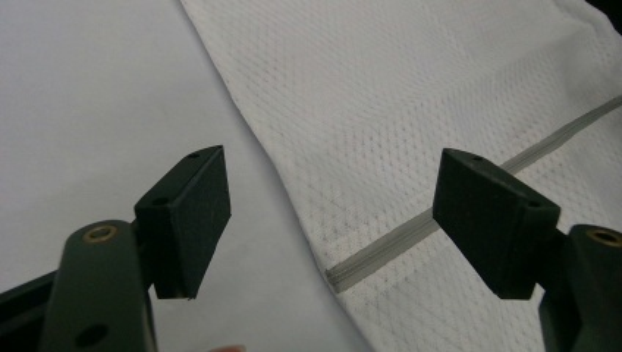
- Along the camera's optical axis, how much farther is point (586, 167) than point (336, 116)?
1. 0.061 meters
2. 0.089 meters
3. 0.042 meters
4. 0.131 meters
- 3.
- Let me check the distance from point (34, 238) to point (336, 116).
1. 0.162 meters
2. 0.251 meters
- 1.
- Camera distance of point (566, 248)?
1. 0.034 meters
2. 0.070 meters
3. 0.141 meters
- 2.
